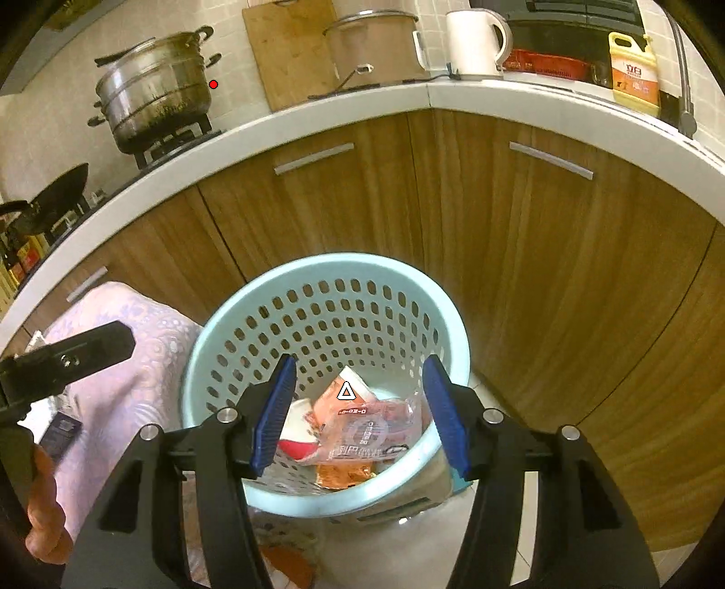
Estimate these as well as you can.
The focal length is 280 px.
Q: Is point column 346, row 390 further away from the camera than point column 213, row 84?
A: No
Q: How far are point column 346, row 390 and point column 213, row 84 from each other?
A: ~98.9 cm
